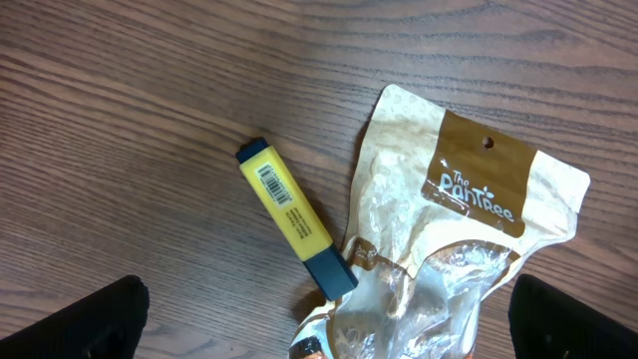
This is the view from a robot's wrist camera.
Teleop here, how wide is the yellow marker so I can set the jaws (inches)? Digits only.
1

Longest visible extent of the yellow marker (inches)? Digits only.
5

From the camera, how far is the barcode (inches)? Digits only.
8

